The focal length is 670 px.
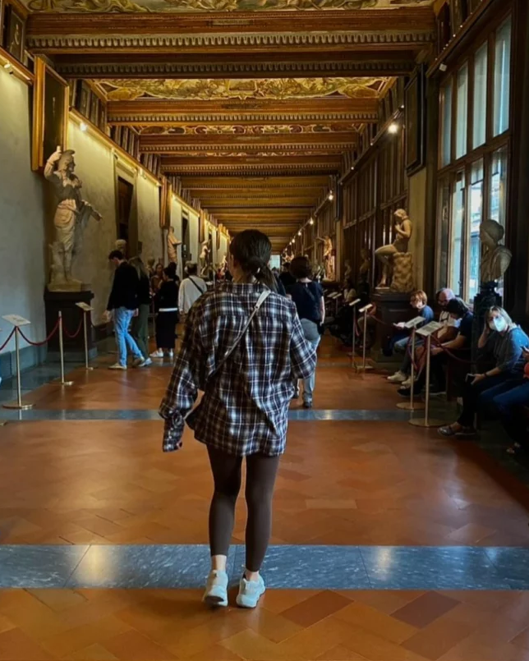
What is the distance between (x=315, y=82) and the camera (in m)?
13.1

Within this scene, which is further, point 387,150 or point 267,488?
point 387,150

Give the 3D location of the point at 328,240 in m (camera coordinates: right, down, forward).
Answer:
(2.30, -3.26, 24.59)

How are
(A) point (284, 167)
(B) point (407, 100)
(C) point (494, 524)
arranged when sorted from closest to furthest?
(C) point (494, 524) → (B) point (407, 100) → (A) point (284, 167)

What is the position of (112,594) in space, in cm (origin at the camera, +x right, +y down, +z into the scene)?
(-67, 117, 293)

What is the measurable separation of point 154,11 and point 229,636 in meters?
8.95

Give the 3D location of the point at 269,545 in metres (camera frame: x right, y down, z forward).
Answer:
(0.03, 1.12, 3.46)

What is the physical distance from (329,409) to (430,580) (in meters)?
3.94

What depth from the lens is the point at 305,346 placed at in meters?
2.66

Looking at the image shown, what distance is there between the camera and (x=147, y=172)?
1964 centimetres

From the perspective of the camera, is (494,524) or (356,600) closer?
(356,600)

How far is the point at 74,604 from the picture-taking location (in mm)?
2827

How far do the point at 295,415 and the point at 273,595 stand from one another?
12.3ft

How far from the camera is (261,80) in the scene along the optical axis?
1316cm

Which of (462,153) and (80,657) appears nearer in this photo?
(80,657)

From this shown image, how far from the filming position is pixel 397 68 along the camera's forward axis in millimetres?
10904

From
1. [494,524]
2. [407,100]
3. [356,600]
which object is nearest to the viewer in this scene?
[356,600]

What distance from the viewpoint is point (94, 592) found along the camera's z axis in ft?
9.64

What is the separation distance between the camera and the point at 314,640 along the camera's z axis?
2546 millimetres

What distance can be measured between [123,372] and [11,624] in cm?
709

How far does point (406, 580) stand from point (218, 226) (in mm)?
38901

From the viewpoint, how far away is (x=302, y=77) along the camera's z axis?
10.8 metres

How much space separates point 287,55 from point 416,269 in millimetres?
3816
